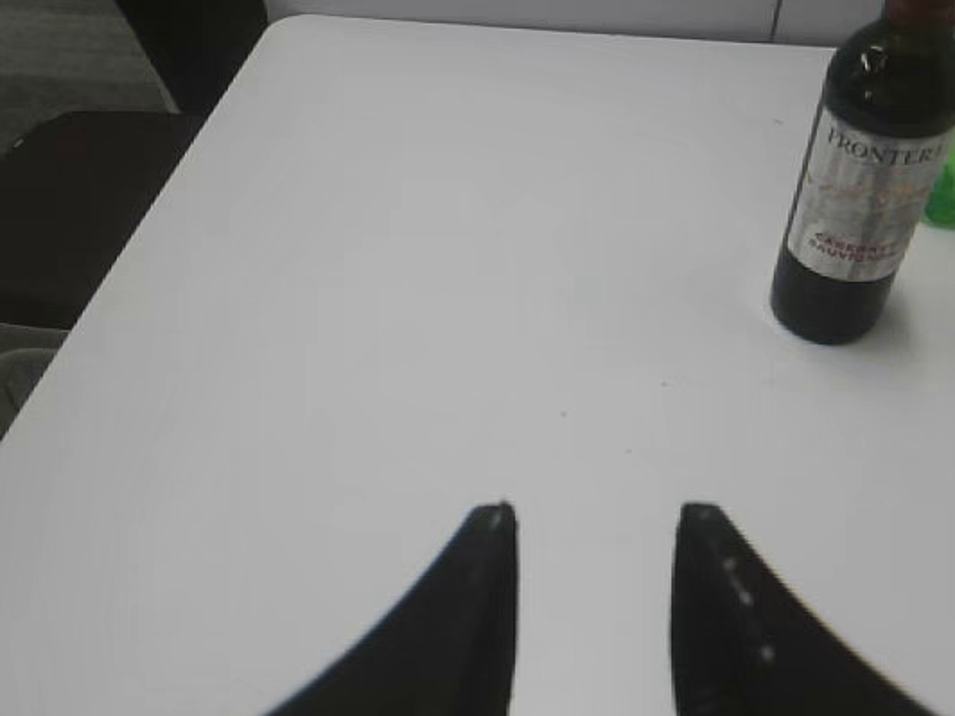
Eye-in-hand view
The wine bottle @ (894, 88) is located 294 mm from the end effector's fingertips.
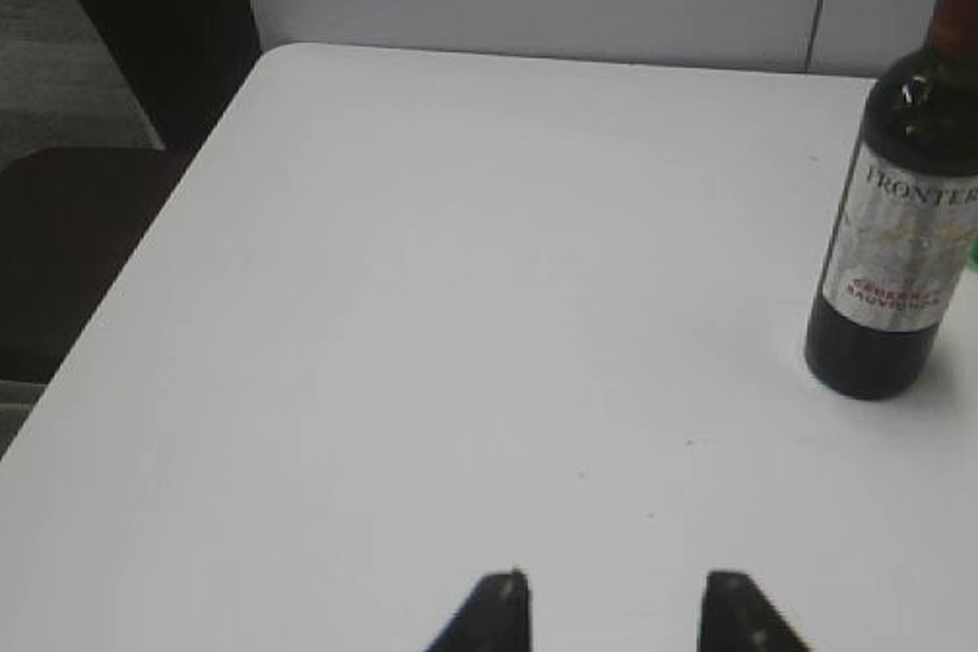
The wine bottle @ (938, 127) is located 293 mm from the end effector's fingertips.
